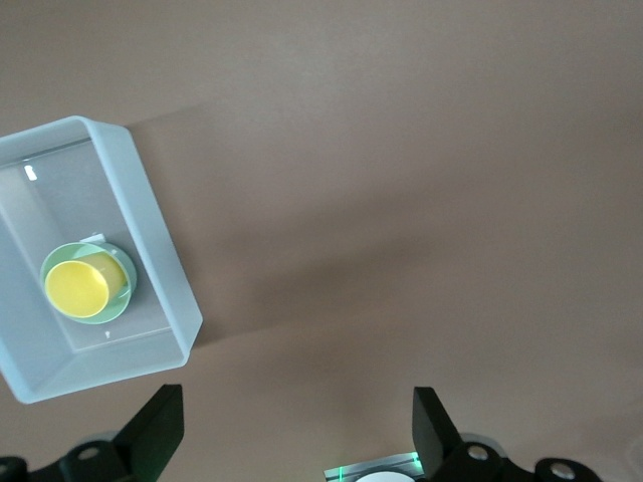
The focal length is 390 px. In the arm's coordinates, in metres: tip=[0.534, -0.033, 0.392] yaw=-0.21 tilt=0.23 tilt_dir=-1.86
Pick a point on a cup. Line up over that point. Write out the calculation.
Cup: pixel (78, 286)
Going straight down, the gripper lands at: (321, 201)
Error right in the picture: about -0.303 m
Error up in the picture: about -0.082 m
Picture right, in the arm's axes = (cos(yaw), sin(yaw)) = (cos(-0.21), sin(-0.21)) = (0.978, -0.208)
Picture up, in the arm's axes = (-sin(yaw), cos(yaw)) = (0.208, 0.978)
Move = error right * picture right + error up * picture up = -0.303 * (0.978, -0.208) + (-0.082) * (0.208, 0.978) = (-0.313, -0.017) m
Target = tip + move = (0.534, -0.033) + (-0.313, -0.017) = (0.221, -0.050) m
Distance to move = sqrt((-0.313)^2 + (-0.017)^2) = 0.313 m
Lined up before moving (within 0.02 m)? 0.313 >= 0.02, so no
